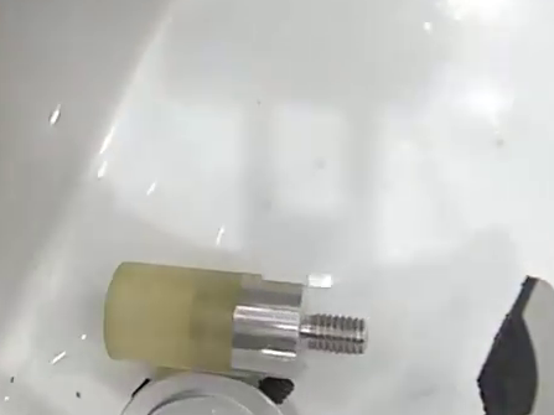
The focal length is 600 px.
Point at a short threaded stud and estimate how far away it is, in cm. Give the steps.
Position in the image: (221, 322)
Endpoints: (103, 308), (366, 342)
Span in pixels = √((366 - 103)² + (342 - 308)²) = 265 px
True span ≈ 7.0 cm
Depth = focal length × true span / span in pixels = 600 × 7.0 / 265 = 15.8 cm
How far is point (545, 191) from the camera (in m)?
0.142
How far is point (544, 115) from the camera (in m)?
0.139
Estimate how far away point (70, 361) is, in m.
0.173
